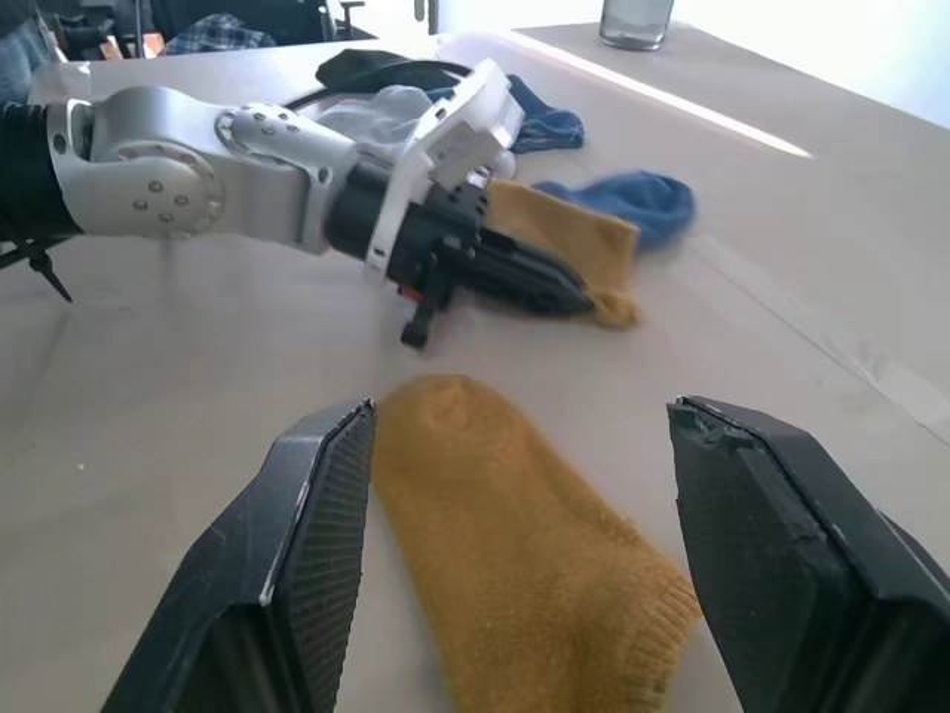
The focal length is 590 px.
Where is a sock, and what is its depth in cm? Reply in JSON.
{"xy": [558, 612], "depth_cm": 18.4}
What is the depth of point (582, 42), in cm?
74.3
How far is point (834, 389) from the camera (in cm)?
28.5
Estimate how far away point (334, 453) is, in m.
0.078
